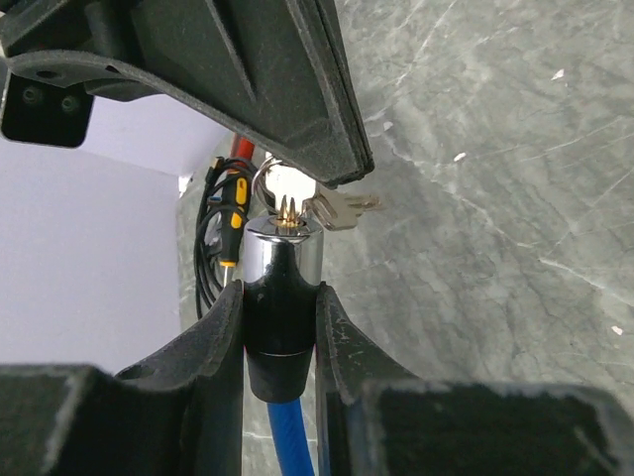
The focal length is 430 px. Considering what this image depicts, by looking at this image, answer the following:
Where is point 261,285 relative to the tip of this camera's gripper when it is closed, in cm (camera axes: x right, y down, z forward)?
(-0.7, -0.4, -1.8)

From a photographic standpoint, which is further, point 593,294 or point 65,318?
point 65,318

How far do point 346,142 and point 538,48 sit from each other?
0.194 metres

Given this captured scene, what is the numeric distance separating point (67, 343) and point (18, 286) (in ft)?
0.284

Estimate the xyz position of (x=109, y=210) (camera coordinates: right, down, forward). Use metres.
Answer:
(-0.292, -0.038, 0.591)

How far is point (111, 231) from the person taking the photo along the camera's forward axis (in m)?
0.578

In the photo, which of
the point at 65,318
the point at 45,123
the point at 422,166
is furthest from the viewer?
the point at 65,318

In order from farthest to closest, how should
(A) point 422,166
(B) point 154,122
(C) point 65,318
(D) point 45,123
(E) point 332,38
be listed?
(B) point 154,122 > (C) point 65,318 > (A) point 422,166 > (D) point 45,123 > (E) point 332,38

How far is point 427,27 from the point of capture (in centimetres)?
31.4

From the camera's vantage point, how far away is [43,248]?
1.675ft

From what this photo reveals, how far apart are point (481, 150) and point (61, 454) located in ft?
0.880

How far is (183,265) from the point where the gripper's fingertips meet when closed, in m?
0.475

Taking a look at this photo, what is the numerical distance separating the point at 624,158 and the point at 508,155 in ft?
0.188

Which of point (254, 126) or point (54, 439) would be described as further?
point (254, 126)

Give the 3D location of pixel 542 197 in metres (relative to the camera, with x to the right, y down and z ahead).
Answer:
(0.118, -0.021, 0.227)

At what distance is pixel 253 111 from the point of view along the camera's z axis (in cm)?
12.2

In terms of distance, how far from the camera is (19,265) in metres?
0.485

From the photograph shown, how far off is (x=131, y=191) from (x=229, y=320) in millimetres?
589

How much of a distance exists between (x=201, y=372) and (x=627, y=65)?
0.240 meters

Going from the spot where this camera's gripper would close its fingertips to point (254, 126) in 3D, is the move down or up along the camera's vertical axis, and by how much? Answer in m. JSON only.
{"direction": "up", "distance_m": 0.050}

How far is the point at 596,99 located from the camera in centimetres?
21.5

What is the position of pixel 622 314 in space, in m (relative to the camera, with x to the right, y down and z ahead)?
(0.135, 0.034, 0.190)

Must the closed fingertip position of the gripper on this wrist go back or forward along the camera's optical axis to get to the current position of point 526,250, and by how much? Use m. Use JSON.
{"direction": "forward", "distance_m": 0.080}

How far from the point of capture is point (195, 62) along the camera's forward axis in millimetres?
125

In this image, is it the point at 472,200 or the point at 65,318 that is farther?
the point at 65,318

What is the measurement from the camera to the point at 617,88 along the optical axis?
0.209 meters

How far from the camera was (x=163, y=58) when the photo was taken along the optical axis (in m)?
0.129
